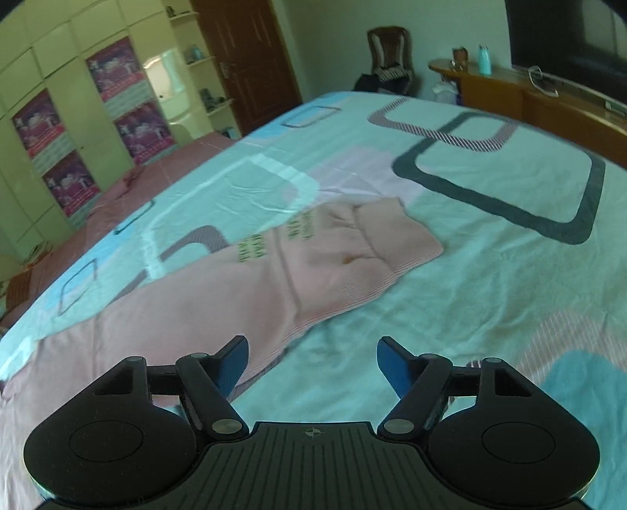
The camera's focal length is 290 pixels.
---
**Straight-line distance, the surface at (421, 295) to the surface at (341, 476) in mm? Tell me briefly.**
They're about 182 mm apart.

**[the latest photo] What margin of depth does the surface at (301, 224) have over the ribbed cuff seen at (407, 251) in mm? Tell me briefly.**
60 mm, approximately.

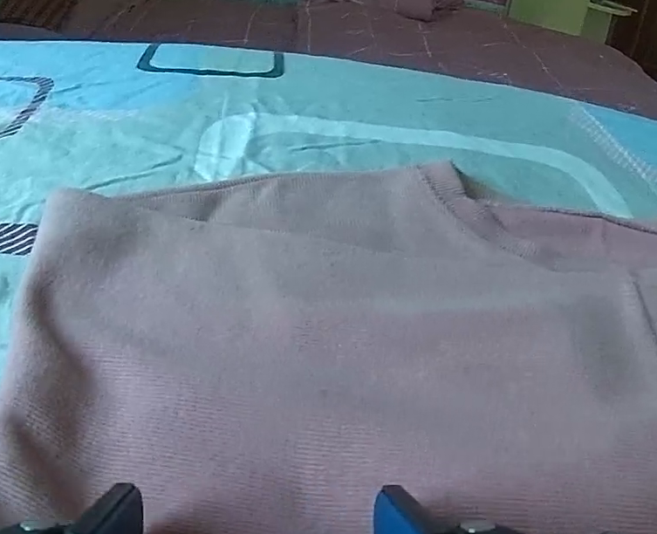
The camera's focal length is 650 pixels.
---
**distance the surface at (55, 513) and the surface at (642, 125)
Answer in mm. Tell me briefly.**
It comes to 528 mm.

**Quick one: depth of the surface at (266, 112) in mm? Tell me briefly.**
It's about 390 mm away.

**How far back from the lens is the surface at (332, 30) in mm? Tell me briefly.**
Roughly 1443 mm.

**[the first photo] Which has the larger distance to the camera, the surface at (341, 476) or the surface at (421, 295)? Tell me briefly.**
The surface at (421, 295).

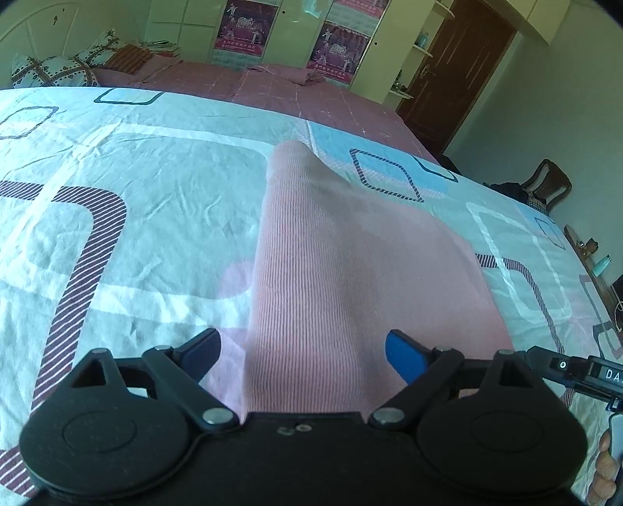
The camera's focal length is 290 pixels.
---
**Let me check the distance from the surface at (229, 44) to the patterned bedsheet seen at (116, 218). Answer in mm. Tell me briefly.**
About 2226 mm, straight-line.

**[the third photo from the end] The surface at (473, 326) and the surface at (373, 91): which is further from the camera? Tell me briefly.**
Farther: the surface at (373, 91)

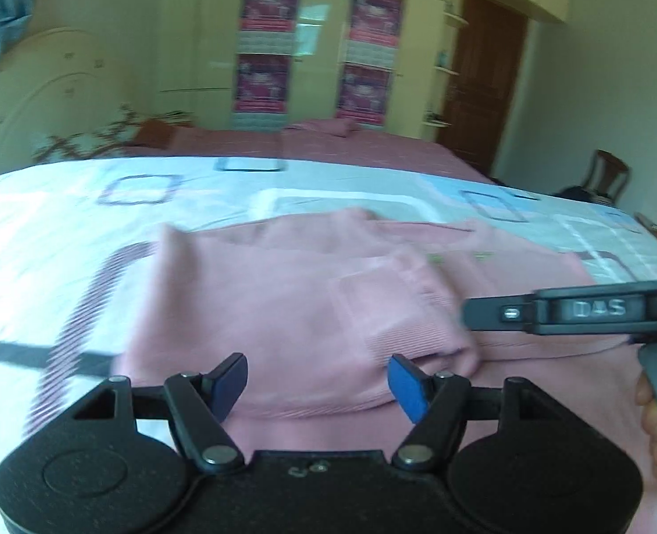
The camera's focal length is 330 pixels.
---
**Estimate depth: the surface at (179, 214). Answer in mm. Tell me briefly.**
The camera is 335 mm from the surface at (179, 214).

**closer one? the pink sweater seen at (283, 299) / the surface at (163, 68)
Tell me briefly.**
The pink sweater seen at (283, 299), I think.

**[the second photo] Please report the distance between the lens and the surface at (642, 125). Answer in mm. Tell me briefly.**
505 mm.

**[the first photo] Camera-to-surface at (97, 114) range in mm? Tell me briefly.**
Roughly 1539 mm from the viewpoint.

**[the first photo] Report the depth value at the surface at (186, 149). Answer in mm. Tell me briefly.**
The camera is 1559 mm from the surface at (186, 149).

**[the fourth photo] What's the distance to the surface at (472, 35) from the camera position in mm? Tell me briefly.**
That's 2362 mm.

